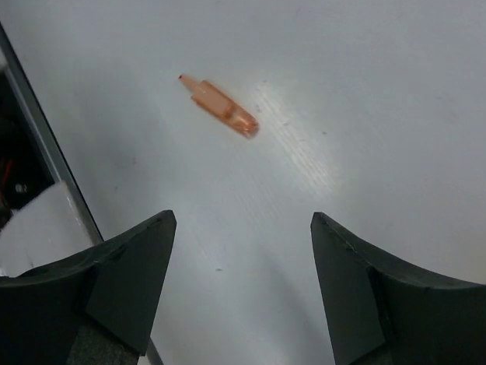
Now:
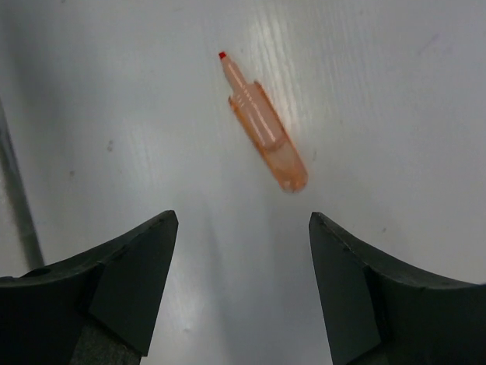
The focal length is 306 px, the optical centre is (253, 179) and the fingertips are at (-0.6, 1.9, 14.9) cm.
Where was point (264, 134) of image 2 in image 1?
[220, 107]
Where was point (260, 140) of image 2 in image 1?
[219, 112]
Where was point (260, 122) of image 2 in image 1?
[213, 101]
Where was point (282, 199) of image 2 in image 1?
[248, 145]
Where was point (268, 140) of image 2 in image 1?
[224, 110]
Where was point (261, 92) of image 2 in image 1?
[208, 85]
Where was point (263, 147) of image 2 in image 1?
[222, 116]
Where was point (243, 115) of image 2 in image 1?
[203, 103]
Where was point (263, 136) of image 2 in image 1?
[220, 109]
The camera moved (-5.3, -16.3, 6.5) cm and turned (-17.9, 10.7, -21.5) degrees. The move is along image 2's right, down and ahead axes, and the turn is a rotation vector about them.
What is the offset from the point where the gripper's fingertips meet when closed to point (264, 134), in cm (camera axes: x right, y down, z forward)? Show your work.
Match in image 1: (220, 107)
Lens distortion: small
Corrected for the turn = (220, 107) rotated by (17.9, -10.7, 21.5) degrees = (207, -29)
Disparity in y = -29 − 134 = -163 px
Pixels from centre = -29 − 179 = -208 px
Depth = (focal length × move down − pixels from centre × move ahead) / disparity = (306 × (-16.3) − (-208) × 6.5) / (-163) = (-4987.8 − (-1352)) / (-163) = -3635.8 / (-163) = 22.3 cm
Right of the camera = (x − centre x) × depth / focal length = (264 − 253) × 22.3 / 306 = 0.8 cm
Down from the camera = (y − centre y) × depth / focal length = (134 − 179) × 22.3 / 306 = -3.3 cm
From the fingertips = (right, down, depth) − fingertips = (0.8, -3.3, 22.3) − (-0.6, 1.9, 14.9) = (1.4, -5.2, 7.4) cm
Between the fingers? no
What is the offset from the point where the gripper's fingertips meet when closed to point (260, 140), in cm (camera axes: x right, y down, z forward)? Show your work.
Match in image 1: (219, 112)
Lens distortion: small
Corrected for the turn = (219, 112) rotated by (17.9, -10.7, 21.5) degrees = (203, -23)
Disparity in y = -23 − 140 = -163 px
Pixels from centre = -23 − 179 = -202 px
Depth = (focal length × move down − pixels from centre × move ahead) / disparity = (306 × (-16.3) − (-202) × 6.5) / (-163) = (-4987.8 − (-1313)) / (-163) = -3674.8 / (-163) = 22.5 cm
Right of the camera = (x − centre x) × depth / focal length = (260 − 253) × 22.5 / 306 = 0.5 cm
Down from the camera = (y − centre y) × depth / focal length = (140 − 179) × 22.5 / 306 = -2.9 cm
From the fingertips = (right, down, depth) − fingertips = (0.5, -2.9, 22.5) − (-0.6, 1.9, 14.9) = (1.1, -4.8, 7.6) cm
Between the fingers? no
